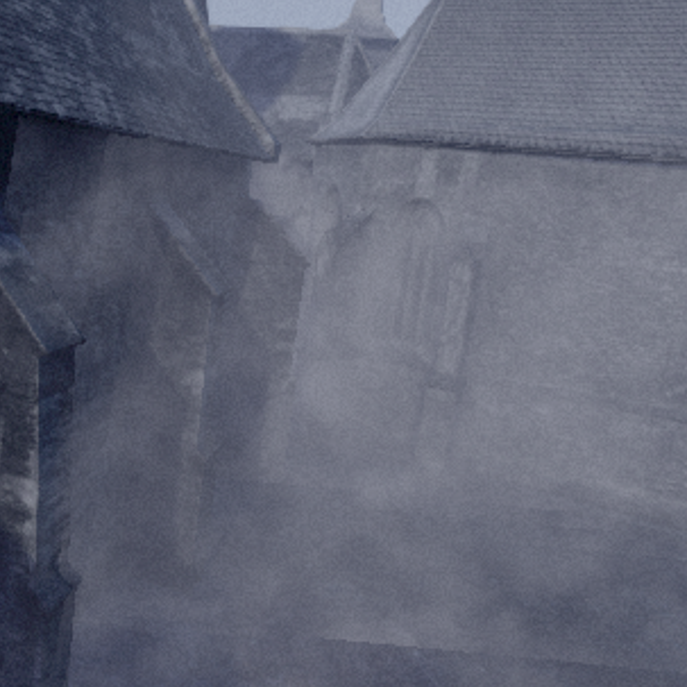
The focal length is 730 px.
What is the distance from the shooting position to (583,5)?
18.3 metres

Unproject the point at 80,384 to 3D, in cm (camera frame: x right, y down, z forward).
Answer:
(-344, 53, 899)

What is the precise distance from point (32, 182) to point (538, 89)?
44.2ft

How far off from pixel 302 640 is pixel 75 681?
3.31m

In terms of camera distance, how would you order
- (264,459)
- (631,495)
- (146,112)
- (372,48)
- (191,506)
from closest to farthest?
(146,112)
(191,506)
(264,459)
(631,495)
(372,48)

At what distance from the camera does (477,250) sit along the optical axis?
16.8 metres

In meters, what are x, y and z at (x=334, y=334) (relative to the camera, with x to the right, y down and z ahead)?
(-0.37, -0.25, 18.29)

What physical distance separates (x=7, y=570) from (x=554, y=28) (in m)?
17.1

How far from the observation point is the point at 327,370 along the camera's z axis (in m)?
18.3

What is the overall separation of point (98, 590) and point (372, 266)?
10571 mm

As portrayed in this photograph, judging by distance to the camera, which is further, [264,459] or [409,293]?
[409,293]

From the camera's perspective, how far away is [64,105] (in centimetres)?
691

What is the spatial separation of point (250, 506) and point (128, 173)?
306 inches

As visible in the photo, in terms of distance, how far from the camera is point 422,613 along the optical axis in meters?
12.1

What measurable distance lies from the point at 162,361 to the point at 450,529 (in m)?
7.47

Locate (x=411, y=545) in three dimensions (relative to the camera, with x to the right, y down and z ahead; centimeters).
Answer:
(113, 378, 1433)

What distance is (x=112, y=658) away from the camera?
951 centimetres

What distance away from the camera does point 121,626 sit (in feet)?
33.4

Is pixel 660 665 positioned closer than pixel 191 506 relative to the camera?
No

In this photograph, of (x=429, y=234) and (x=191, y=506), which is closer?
(x=191, y=506)

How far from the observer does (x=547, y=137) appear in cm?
1670

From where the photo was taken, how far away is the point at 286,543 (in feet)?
44.3

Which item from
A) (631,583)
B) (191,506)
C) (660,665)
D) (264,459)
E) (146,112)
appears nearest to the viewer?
(146,112)
